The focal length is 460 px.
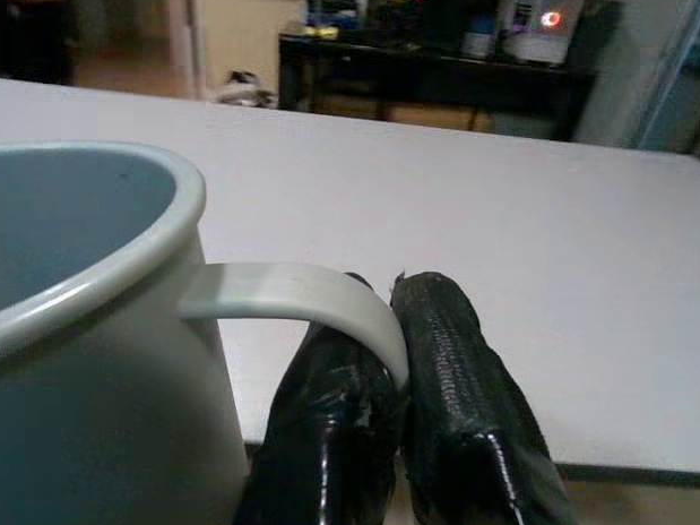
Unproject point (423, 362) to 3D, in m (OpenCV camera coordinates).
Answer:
(0.011, 0.014, 0.066)

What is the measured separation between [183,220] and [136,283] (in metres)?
0.012

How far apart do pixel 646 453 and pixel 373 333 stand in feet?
0.783

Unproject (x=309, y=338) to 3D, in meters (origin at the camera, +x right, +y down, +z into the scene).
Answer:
(-0.006, 0.012, 0.070)

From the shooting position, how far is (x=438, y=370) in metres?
0.063

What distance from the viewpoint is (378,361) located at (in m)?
0.065

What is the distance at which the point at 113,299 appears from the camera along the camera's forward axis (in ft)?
0.200

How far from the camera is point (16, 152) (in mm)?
100

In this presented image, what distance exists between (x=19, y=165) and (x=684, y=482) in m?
0.295

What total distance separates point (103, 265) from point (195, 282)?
0.017 metres

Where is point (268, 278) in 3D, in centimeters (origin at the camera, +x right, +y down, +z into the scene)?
(-1.3, 0.3, 7.2)

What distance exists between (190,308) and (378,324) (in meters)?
0.029

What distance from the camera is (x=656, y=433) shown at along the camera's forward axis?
24.3 centimetres

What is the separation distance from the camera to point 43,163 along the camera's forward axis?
0.100 meters

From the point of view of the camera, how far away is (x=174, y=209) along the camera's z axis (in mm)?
70

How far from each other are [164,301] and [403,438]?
40mm

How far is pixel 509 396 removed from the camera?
61 mm

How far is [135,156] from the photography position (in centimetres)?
9.5
